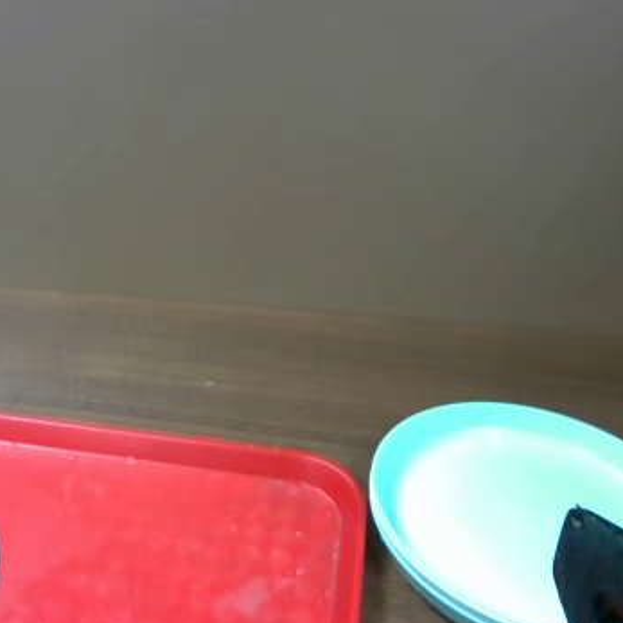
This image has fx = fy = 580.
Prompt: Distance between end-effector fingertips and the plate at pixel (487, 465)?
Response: About 333 millimetres

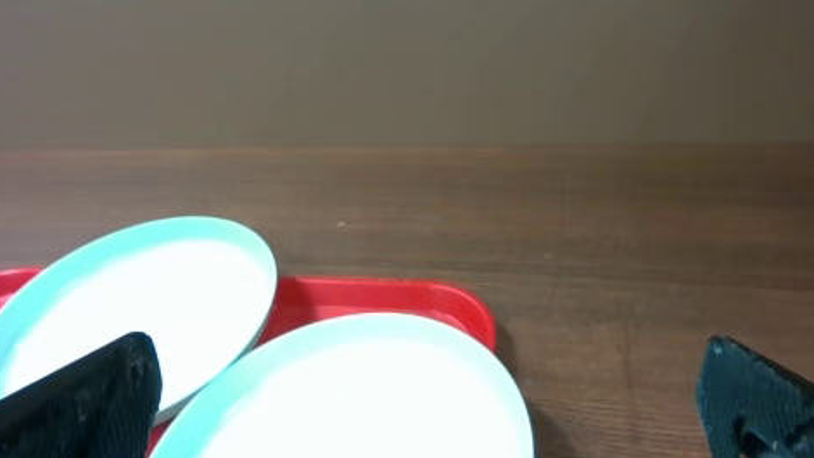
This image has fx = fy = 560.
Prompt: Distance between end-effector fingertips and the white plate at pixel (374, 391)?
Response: About 236 millimetres

